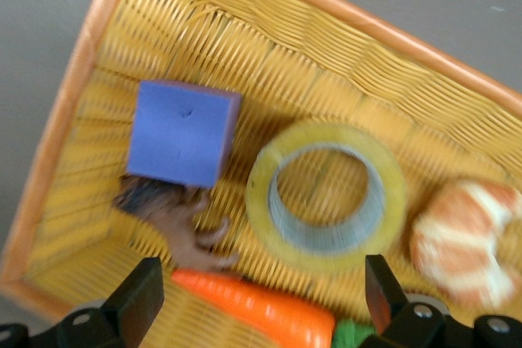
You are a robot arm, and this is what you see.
Question: What planar move lines the claw up with the yellow basket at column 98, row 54, no forward motion?
Answer: Left: 11.0 centimeters; up: 10.4 centimeters

Question: In the image, to point at the tape, up or down for the end effector?
Answer: Up

Question: Give me the side offset to the croissant, measured from the fingertips.
Answer: Right: 13.7 centimeters

Question: How far must the jaws travel forward to reach the level of the croissant?
Answer: 7.7 centimeters

Question: How far do I need to slide sideways to line up with the carrot?
Answer: Left: 1.1 centimeters

Question: Shift needed to aim at the purple cube, excluding any forward motion?
Answer: Left: 5.7 centimeters; up: 5.3 centimeters

Question: What is the remaining forward travel for the fingers to reach the carrot?
Answer: 10.5 centimeters

